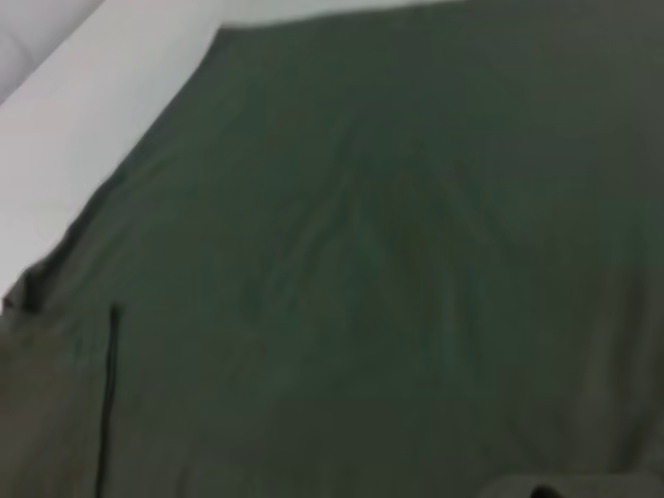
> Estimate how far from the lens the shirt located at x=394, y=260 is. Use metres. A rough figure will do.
0.43 metres
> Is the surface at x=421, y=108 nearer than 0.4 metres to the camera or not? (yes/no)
No
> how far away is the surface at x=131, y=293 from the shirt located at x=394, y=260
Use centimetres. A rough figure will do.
22 centimetres
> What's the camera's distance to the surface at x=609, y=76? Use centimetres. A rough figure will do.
48 centimetres
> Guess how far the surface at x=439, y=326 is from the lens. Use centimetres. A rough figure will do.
38 centimetres
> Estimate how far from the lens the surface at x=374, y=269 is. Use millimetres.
432 millimetres
